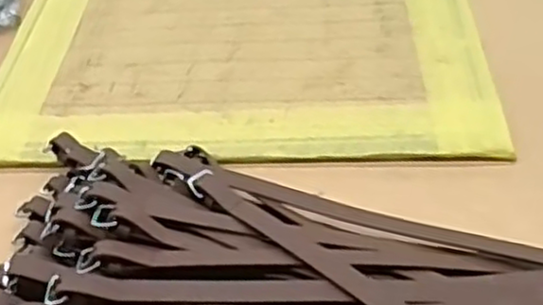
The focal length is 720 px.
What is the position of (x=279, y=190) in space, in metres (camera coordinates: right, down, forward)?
(0.006, 0.029, 0.557)

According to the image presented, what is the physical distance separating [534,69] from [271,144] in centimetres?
25.0

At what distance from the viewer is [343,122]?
2.024 feet

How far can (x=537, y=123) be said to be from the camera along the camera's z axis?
24.13 inches

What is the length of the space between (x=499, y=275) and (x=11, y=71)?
47.8cm

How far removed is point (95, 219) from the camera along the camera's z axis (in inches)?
19.42

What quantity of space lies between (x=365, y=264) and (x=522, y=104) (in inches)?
9.76

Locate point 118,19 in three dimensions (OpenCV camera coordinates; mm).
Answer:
(-162, -141, 745)

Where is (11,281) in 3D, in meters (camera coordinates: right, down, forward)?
(-0.182, 0.091, 0.494)

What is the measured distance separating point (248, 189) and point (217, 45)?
20.7cm

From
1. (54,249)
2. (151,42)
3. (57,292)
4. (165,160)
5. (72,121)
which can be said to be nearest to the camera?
(57,292)

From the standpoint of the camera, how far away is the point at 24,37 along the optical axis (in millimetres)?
725

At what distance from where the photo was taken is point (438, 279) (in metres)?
0.472

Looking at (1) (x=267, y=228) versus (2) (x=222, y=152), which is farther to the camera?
(2) (x=222, y=152)

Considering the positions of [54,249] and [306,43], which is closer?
[54,249]

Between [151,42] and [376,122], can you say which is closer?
[376,122]

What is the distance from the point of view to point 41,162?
0.595m

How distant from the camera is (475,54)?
2.169 feet

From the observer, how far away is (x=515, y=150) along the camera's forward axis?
583 millimetres

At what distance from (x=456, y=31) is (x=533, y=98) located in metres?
0.101

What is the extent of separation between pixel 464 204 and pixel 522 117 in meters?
0.124

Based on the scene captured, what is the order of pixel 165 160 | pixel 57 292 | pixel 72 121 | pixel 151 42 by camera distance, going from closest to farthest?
pixel 57 292
pixel 165 160
pixel 72 121
pixel 151 42

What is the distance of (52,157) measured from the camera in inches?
23.26
